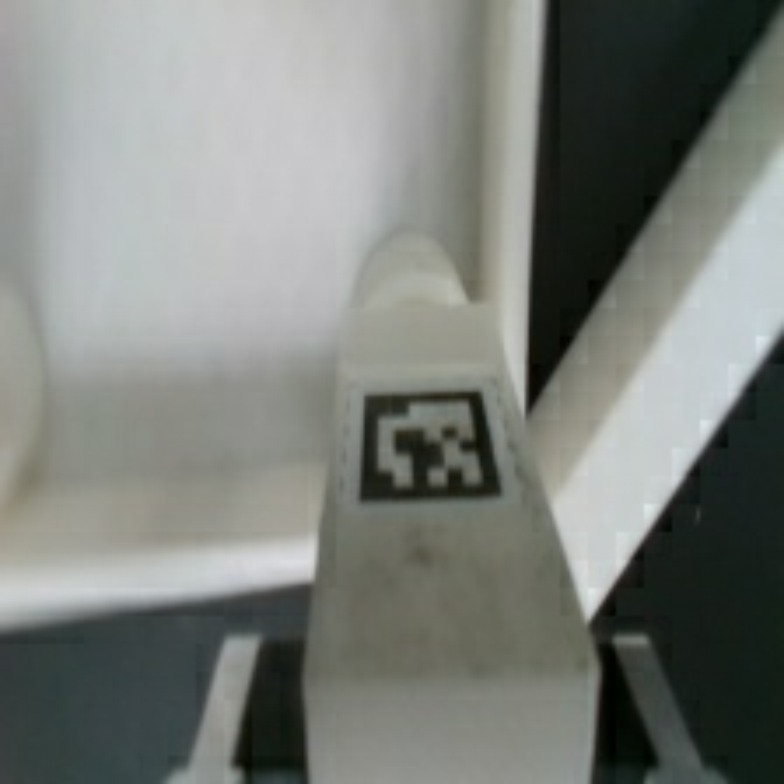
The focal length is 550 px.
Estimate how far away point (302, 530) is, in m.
0.157
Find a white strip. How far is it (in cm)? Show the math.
Position in the image: (516, 43)
Edge pixels: (483, 202), (532, 204)
Size in pixels = √((532 − 483)² + (204 − 202)²) = 49 px
True size ≈ 1.3 cm
Distance from the camera = focal length × true size / size in pixels = 550 × 1.3 / 49 = 14.6 cm
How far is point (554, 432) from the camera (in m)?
0.143
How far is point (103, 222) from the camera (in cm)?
14.3
